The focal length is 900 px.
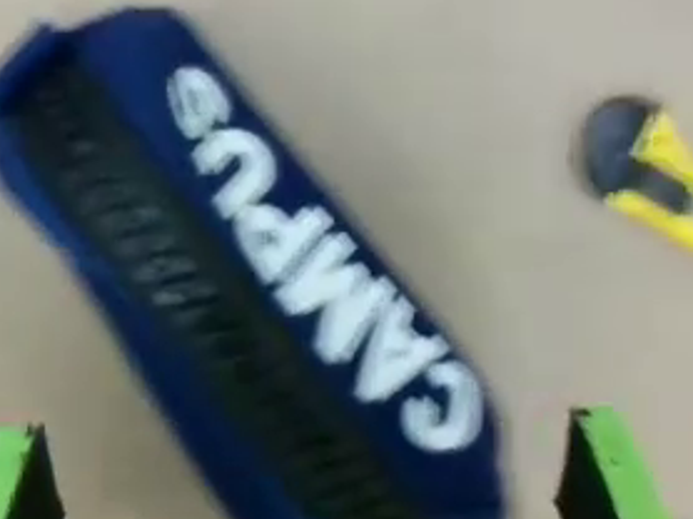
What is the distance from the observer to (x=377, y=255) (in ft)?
1.002

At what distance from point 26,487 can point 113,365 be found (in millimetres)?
195

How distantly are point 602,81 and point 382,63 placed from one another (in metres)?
0.079

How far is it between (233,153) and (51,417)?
0.127m

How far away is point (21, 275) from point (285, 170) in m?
0.104

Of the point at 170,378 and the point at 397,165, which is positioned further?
the point at 397,165

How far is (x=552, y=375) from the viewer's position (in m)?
0.331

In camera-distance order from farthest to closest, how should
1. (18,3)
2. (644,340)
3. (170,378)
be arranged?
(644,340)
(18,3)
(170,378)

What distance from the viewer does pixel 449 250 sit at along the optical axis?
0.318m

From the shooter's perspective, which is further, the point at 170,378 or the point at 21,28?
the point at 21,28

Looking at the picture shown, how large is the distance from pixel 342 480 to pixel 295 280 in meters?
0.064

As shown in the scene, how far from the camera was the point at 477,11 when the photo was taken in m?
0.303

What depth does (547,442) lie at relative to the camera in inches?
13.22

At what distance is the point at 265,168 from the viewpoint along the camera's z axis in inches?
11.02

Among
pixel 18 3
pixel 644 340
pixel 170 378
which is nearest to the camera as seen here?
pixel 170 378

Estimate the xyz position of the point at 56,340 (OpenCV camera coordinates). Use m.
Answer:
(-0.103, 0.030, 0.314)

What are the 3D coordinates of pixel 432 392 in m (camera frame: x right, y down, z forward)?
(0.028, 0.043, 0.290)

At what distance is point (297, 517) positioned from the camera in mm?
241

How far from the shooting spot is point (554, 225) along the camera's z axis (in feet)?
1.049

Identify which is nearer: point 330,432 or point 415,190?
point 330,432

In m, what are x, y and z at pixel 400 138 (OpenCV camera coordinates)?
(0.019, -0.041, 0.310)

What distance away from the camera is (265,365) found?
0.766ft

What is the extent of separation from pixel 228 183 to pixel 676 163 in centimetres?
16.3
